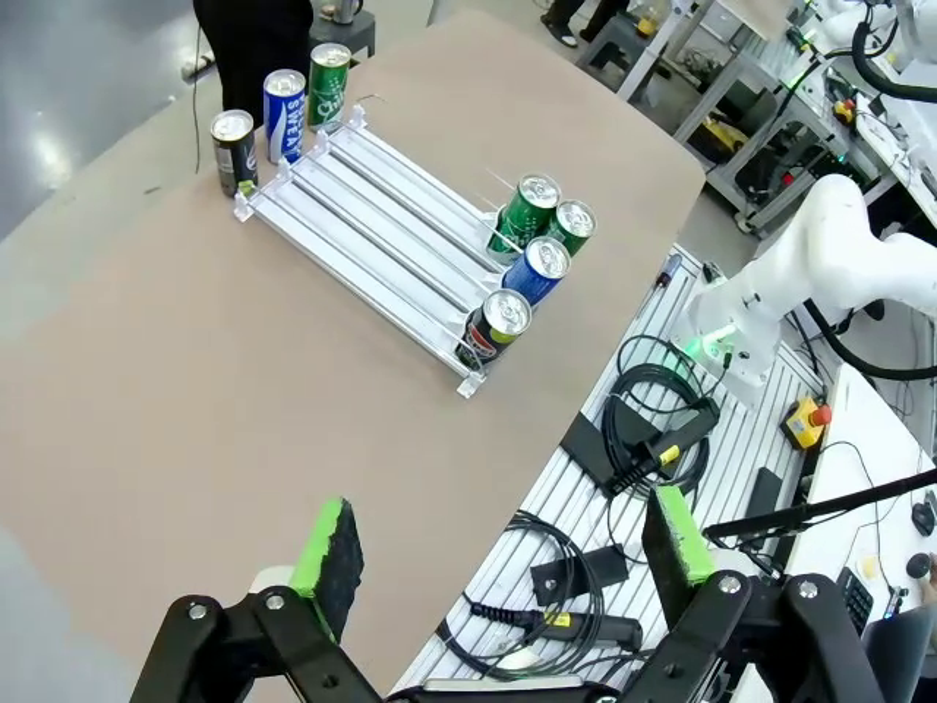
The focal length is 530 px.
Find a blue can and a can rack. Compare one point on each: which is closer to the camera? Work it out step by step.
Blue can: pixel (535, 274), depth ~ 54.5 cm
Can rack: pixel (356, 205), depth ~ 66.9 cm
Compare the depths: 54.5 < 66.9
Closer to the camera: blue can
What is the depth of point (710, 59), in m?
2.61
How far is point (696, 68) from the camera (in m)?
2.56
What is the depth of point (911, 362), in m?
2.37
